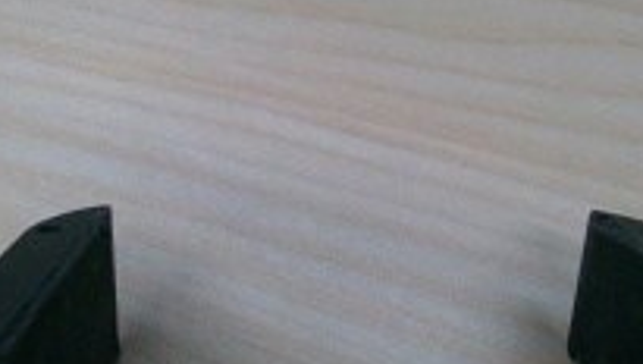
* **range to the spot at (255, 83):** 5.2 in.
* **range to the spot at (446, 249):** 4.5 in.
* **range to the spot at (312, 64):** 5.3 in.
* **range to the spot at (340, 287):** 4.3 in.
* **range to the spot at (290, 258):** 4.4 in.
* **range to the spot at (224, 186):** 4.6 in.
